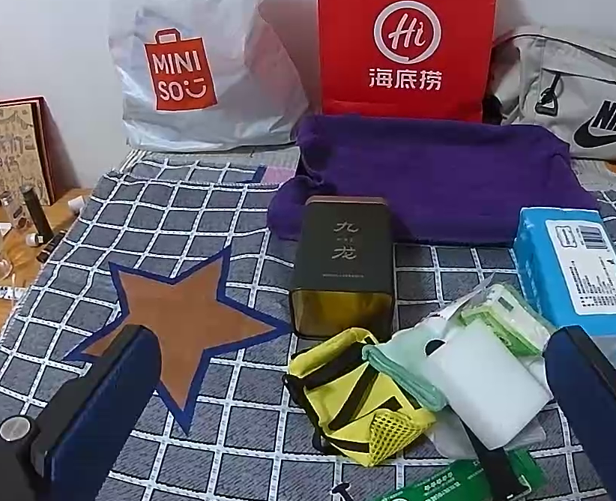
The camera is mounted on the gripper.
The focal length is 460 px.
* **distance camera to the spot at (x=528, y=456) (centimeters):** 28.6
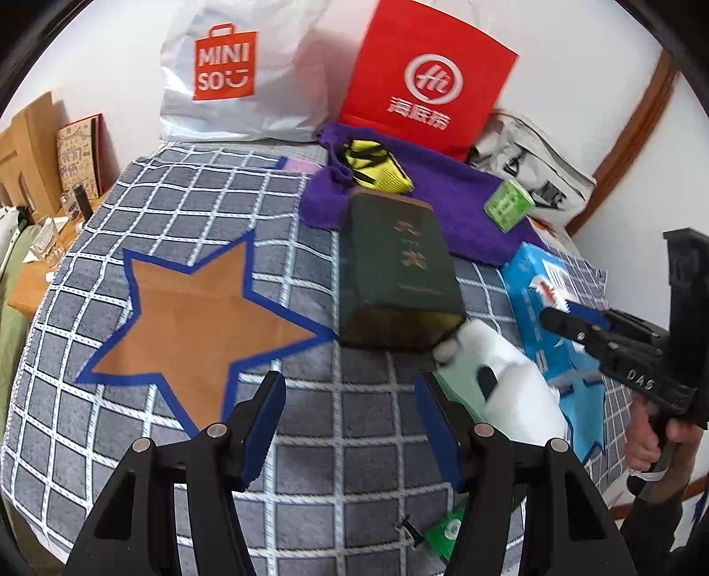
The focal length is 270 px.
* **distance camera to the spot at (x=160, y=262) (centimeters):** 18.8
